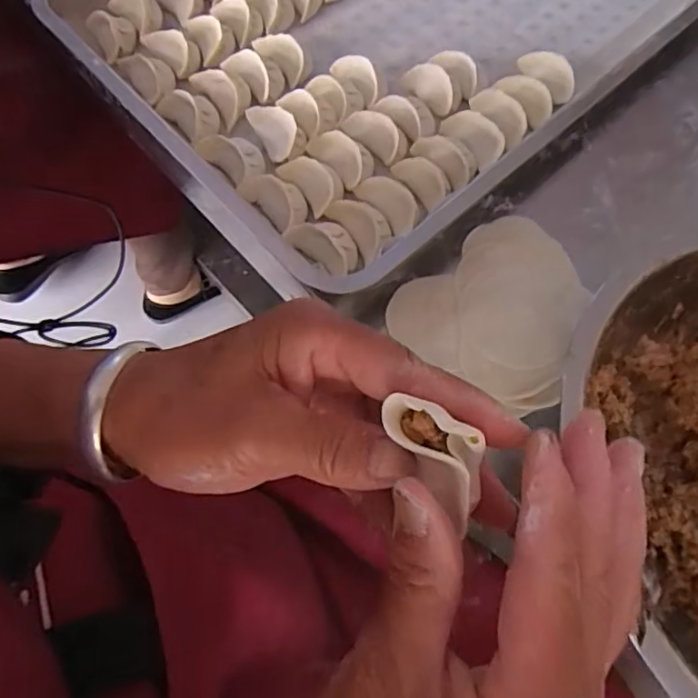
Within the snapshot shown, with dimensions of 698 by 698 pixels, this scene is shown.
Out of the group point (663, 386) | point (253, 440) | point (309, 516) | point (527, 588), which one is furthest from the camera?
point (309, 516)

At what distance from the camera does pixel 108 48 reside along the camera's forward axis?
1.607 ft

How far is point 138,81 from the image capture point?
1.478 ft

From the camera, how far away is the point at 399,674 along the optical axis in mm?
174

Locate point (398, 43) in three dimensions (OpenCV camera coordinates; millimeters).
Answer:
(47, -290, 504)

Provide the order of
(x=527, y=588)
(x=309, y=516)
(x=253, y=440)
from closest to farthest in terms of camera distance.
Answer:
(x=527, y=588), (x=253, y=440), (x=309, y=516)

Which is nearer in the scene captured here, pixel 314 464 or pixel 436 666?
pixel 436 666

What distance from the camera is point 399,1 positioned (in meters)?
0.521

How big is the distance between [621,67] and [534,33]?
0.110 meters

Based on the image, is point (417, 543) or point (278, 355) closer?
point (417, 543)

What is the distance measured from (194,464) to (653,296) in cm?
29.0

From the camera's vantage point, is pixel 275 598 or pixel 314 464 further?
pixel 275 598

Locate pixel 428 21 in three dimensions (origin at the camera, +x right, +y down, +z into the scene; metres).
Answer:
(0.078, -0.321, 0.517)

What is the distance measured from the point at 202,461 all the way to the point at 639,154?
446mm

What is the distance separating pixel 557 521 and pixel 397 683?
6.2 centimetres

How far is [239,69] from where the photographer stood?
1.507 ft

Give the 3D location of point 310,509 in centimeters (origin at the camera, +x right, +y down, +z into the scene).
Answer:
(-2.6, 10.9, 43.5)

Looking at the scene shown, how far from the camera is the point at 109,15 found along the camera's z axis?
47.6cm

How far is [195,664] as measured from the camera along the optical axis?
32.7 cm

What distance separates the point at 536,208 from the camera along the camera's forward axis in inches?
17.54

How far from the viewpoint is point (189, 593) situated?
1.100 ft

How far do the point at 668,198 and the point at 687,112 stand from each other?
0.104 metres

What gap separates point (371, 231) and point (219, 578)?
234 millimetres
